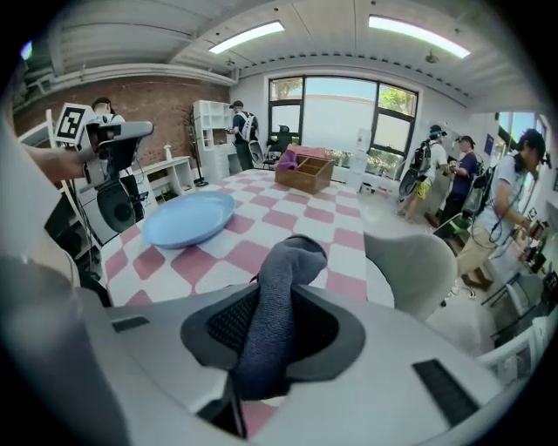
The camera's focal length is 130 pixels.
Camera-to-surface at column 288, row 128 range (meters)? A rough figure will do. Digits only. 2.7
Is the surface at column 316, row 179 more in the foreground than the surface at column 398, row 206? yes
Need depth of the surface at column 387, row 168 from the camera. Measure in meters. A rough figure will do. Digits only. 2.5
